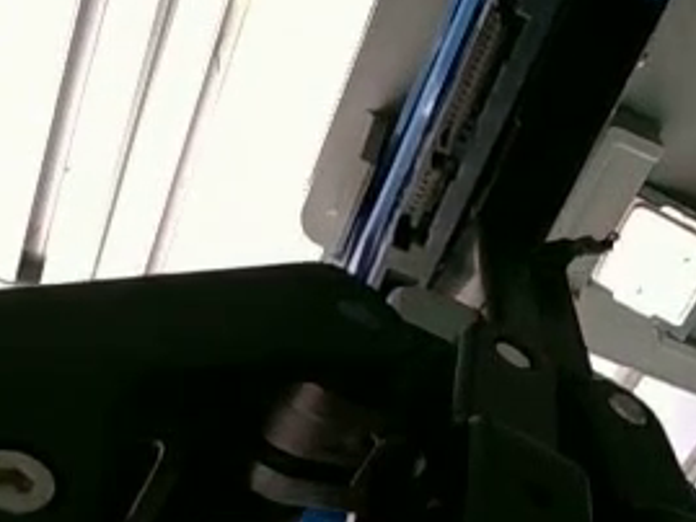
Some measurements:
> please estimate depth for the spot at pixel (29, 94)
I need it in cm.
Roughly 32.3 cm.
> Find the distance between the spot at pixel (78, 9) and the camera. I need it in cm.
The depth is 31.0 cm.
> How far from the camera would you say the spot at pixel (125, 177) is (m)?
Depth: 0.332 m.
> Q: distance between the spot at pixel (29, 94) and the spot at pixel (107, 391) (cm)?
They're about 25.4 cm apart.
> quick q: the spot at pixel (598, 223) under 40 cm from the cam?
Yes
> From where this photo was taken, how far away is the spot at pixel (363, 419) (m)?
It's 0.108 m away.
